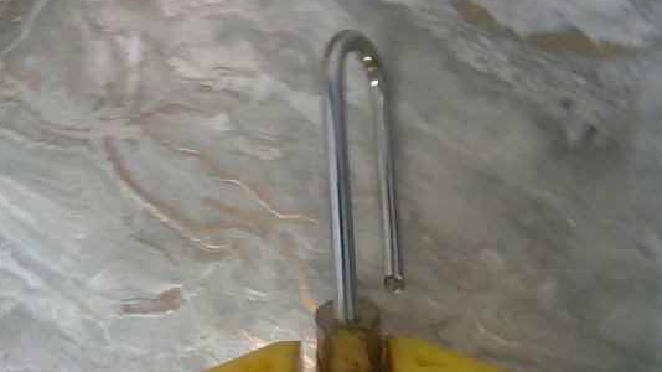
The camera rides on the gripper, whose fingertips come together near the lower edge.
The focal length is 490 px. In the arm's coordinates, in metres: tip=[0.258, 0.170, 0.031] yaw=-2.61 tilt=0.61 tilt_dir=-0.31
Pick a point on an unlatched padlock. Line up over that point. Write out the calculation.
Unlatched padlock: pixel (339, 242)
Going straight down, the gripper lands at: (345, 363)
Offset right in the picture ≈ -0.004 m
Offset up in the picture ≈ 0.023 m
Picture right, in the arm's axes = (cos(yaw), sin(yaw)) = (cos(-2.61), sin(-2.61)) = (-0.862, -0.507)
Picture up, in the arm's axes = (-sin(yaw), cos(yaw)) = (0.507, -0.862)
Move = offset right × picture right + offset up × picture up = -0.004 × (-0.862, -0.507) + 0.023 × (0.507, -0.862) = (0.015, -0.018) m
Goal = tip + move = (0.258, 0.170) + (0.015, -0.018) = (0.273, 0.152) m
Length of the move = √(0.015² + (-0.018)²) = 0.023 m
Lined up before the move (within 0.02 m)? 0.023 ≥ 0.02, so no
